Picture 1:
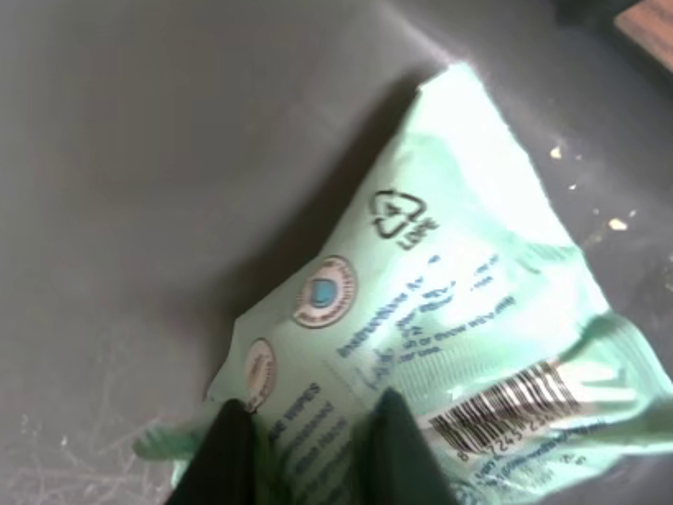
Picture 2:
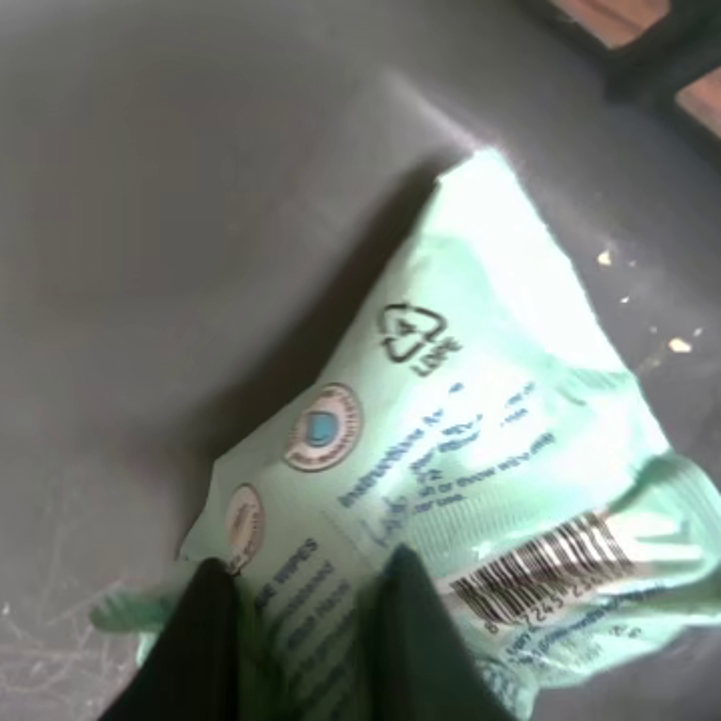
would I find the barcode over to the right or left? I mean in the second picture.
right

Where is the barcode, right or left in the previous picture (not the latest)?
right

